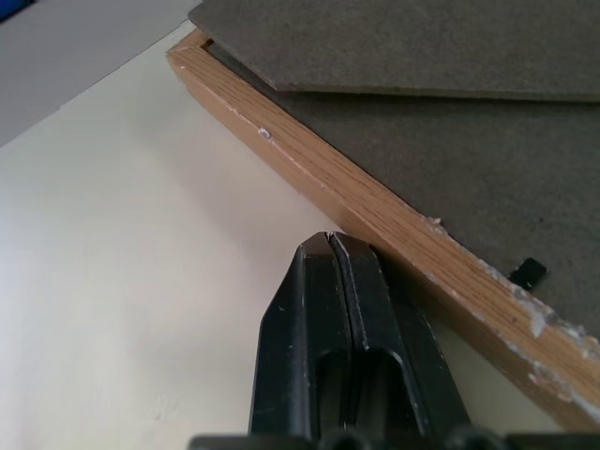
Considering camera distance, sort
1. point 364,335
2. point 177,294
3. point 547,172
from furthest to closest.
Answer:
point 177,294, point 547,172, point 364,335

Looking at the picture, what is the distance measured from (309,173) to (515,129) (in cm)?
5.0

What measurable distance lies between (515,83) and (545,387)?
0.068 m

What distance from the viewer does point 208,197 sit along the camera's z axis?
0.392ft

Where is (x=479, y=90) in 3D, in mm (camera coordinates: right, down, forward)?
(44, -33, 90)

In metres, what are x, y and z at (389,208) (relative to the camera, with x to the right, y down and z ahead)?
(0.020, -0.004, 0.082)

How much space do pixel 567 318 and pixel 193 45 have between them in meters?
0.124

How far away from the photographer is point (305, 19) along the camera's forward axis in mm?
108

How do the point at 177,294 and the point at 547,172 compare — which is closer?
the point at 547,172

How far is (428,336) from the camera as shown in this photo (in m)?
0.063

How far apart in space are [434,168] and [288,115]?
0.129 ft

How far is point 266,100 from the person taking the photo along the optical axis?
0.101m

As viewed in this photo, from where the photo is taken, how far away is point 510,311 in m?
0.069

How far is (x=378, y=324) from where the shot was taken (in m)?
0.062

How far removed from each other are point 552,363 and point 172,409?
0.084 meters

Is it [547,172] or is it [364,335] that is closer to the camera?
[364,335]

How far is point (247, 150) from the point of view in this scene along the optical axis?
12.1 cm

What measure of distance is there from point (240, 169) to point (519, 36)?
8.5 centimetres

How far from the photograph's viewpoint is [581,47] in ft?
0.292

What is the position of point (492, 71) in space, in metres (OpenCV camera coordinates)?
(0.048, -0.039, 0.091)

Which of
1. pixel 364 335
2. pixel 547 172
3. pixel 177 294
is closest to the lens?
pixel 364 335

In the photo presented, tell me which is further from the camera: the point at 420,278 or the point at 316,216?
the point at 316,216

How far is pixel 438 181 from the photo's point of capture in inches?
3.34
